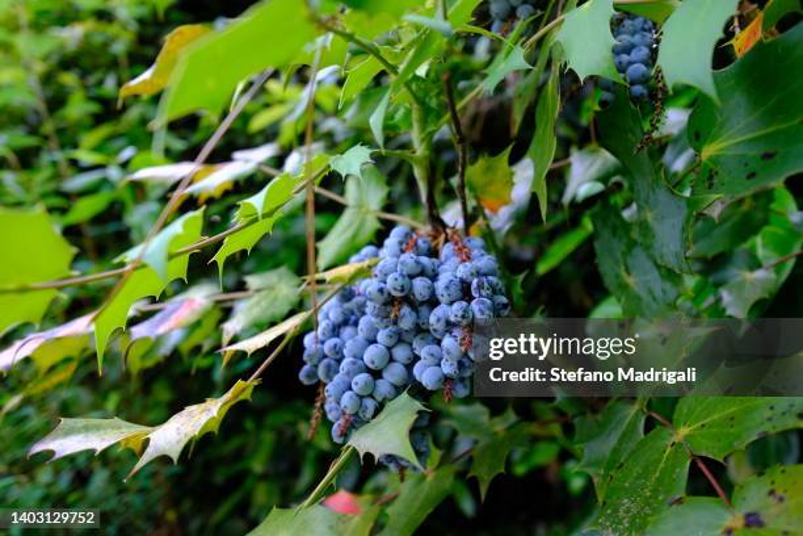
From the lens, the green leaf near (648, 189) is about 58.2 cm away.
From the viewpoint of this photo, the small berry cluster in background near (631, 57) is 56.8 cm away.
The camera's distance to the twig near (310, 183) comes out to 49.3 cm.
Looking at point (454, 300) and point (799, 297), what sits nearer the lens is point (454, 300).
